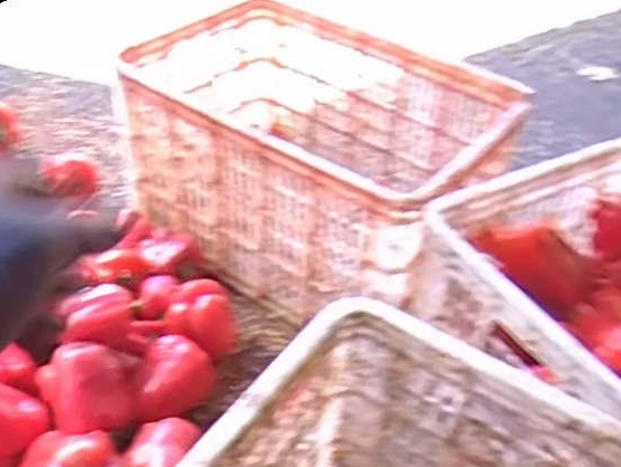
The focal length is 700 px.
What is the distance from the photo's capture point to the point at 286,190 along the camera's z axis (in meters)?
0.843

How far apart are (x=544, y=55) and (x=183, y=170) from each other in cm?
80.2

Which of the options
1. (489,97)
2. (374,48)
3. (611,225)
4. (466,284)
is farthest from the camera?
(374,48)

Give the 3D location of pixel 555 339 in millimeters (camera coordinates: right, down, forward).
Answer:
(210, 90, 602)

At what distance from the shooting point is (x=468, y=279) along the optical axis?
670 mm

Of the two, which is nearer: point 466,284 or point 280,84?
point 466,284

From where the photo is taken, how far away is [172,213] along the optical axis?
1.015m

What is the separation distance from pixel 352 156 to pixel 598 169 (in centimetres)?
42.5

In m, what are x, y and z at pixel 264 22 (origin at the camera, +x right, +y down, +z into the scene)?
(-0.073, -0.330, 1.098)

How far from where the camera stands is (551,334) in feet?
1.986

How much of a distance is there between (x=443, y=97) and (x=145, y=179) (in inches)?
17.29

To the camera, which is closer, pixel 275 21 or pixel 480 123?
pixel 480 123

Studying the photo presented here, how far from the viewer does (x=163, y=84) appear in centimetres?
104.7

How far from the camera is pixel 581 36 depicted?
1401mm

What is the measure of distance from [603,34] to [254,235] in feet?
2.891

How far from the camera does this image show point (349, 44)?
1048 millimetres

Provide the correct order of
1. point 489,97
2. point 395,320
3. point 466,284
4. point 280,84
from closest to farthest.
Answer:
point 395,320, point 466,284, point 489,97, point 280,84

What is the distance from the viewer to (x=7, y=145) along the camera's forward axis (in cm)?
117.0

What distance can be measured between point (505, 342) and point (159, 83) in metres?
0.648

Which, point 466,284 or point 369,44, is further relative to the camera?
point 369,44

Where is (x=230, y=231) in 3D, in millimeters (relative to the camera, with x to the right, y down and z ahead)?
(-109, -2, 950)

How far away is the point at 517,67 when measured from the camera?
1.364 meters

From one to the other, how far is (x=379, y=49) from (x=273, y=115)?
0.240 m
